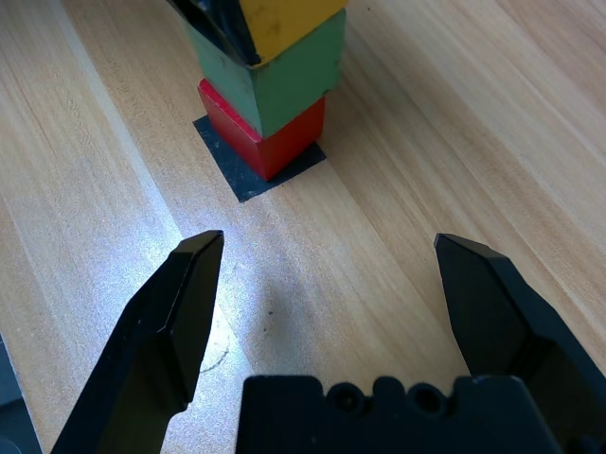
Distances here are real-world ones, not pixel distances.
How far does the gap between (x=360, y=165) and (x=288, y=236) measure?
0.171 feet

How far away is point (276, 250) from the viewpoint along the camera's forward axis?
0.584ft

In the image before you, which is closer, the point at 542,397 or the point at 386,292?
the point at 542,397

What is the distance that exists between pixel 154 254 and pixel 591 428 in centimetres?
16.6

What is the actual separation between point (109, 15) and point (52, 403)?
0.697ft

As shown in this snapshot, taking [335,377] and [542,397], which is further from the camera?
[335,377]

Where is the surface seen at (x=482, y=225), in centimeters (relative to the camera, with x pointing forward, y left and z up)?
(17.8, -8.8, 0.1)

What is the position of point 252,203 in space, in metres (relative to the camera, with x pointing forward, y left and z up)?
(0.185, 0.023, 0.011)

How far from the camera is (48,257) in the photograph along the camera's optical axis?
17.8 cm

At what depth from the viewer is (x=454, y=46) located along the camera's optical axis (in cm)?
21.0

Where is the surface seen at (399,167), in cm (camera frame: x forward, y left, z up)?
(18.9, -5.1, 3.0)

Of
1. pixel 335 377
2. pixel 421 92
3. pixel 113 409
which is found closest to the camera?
pixel 113 409

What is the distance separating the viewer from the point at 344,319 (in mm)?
167

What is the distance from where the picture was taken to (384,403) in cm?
5.8

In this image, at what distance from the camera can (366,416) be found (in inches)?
2.23

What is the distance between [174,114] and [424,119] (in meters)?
0.13

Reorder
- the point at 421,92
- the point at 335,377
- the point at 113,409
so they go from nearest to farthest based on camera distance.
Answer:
1. the point at 113,409
2. the point at 335,377
3. the point at 421,92

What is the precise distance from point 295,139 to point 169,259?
0.10 m

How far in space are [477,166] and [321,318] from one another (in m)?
0.11

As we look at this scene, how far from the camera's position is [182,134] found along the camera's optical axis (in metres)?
0.20

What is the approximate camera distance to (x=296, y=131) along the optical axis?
0.17 metres

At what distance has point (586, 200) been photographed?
0.587 ft

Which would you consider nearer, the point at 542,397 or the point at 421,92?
the point at 542,397
